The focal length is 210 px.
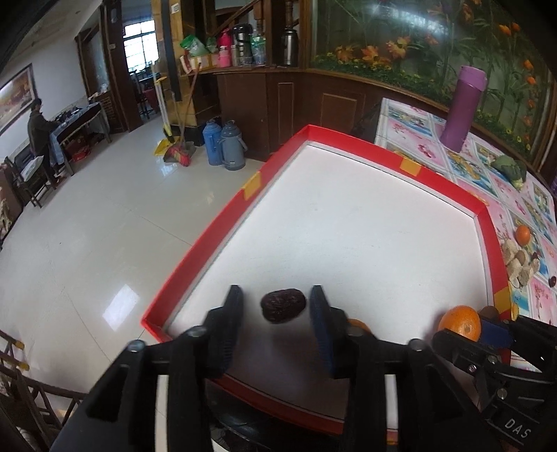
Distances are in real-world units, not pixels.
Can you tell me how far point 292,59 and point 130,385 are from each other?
165.9 centimetres

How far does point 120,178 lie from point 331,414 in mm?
2304

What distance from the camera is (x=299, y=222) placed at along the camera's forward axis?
173 mm

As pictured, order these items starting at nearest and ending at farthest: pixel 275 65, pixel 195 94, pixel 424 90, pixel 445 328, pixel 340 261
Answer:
1. pixel 445 328
2. pixel 340 261
3. pixel 424 90
4. pixel 275 65
5. pixel 195 94

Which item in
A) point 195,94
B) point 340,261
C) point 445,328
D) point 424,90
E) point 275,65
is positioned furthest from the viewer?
point 195,94

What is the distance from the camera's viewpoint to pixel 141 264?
105.3 cm

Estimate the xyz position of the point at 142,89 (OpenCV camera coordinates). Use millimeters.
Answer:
(-2250, -2469, 2466)

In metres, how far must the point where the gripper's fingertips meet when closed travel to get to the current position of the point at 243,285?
0.022

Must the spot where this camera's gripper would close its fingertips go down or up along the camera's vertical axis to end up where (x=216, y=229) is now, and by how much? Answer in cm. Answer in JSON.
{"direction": "up", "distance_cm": 3.9}

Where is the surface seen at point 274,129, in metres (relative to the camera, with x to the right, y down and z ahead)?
(-0.009, -0.755, 1.404)

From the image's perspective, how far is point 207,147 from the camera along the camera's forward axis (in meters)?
1.511

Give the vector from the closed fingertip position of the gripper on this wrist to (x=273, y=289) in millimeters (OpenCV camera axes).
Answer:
(-1, 0, 6)

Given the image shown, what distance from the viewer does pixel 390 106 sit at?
46.3 cm

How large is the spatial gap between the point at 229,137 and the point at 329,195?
1.389 meters

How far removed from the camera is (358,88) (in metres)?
1.009

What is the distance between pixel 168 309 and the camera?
0.112 m

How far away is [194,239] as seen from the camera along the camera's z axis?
116.9 centimetres

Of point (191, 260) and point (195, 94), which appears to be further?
point (195, 94)

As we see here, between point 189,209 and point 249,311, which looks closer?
point 249,311

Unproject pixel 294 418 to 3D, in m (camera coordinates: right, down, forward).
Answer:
(0.009, 0.085, 0.073)

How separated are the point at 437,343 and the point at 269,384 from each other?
10.8cm

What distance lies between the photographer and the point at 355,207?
188mm

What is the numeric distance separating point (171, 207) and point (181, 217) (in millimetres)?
149

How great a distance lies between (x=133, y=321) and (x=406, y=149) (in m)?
1.230

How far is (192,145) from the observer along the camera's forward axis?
5.781ft

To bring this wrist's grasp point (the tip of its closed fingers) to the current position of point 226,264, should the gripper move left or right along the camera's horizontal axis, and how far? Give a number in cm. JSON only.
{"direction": "left", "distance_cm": 3.4}

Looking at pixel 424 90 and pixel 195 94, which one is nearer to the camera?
pixel 424 90
